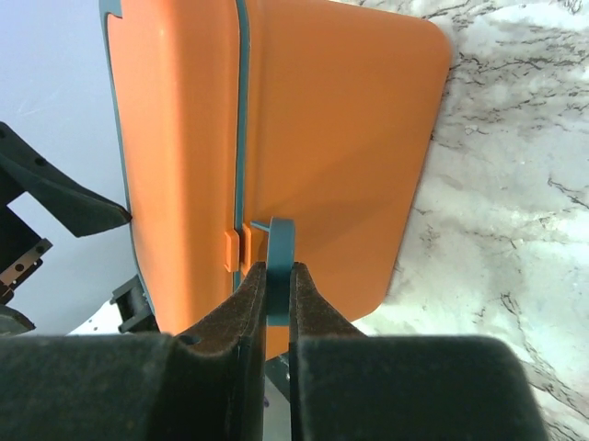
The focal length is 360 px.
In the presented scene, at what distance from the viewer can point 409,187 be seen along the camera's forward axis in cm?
23.2

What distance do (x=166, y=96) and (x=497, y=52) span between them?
0.166 m

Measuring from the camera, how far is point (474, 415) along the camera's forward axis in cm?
2.9

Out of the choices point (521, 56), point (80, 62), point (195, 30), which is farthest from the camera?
point (80, 62)

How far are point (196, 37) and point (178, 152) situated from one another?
4.4cm

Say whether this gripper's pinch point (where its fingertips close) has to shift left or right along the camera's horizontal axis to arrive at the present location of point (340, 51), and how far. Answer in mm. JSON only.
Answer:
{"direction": "right", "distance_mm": 26}

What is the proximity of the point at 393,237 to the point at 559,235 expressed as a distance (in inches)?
3.73

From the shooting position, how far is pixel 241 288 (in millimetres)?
110

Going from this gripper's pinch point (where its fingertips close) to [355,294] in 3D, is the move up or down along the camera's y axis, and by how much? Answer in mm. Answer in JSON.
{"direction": "down", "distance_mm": 31}

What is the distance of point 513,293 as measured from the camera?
204mm

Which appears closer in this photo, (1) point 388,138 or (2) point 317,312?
(2) point 317,312

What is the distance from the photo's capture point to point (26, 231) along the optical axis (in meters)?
0.284

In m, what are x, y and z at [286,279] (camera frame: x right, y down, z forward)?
(-0.003, 0.019, 0.119)

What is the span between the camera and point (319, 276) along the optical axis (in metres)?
0.222

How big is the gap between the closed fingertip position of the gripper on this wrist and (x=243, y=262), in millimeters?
37

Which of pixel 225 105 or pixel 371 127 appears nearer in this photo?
pixel 225 105

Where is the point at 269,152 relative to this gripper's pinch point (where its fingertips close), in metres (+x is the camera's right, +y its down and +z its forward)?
(-0.007, -0.052, 0.016)

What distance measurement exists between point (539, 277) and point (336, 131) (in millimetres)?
133

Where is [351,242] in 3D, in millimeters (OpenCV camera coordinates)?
(33, 12, 224)

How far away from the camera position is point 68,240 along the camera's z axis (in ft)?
2.233

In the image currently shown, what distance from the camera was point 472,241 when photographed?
218mm

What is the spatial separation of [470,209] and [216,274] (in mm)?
152

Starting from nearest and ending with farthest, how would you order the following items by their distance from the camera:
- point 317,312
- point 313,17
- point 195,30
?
1. point 317,312
2. point 195,30
3. point 313,17

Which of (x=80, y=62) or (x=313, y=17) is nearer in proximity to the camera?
(x=313, y=17)

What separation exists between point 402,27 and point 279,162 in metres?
0.094

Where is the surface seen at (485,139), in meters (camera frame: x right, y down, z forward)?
(0.105, -0.046, 0.199)

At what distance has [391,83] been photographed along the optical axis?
18.4cm
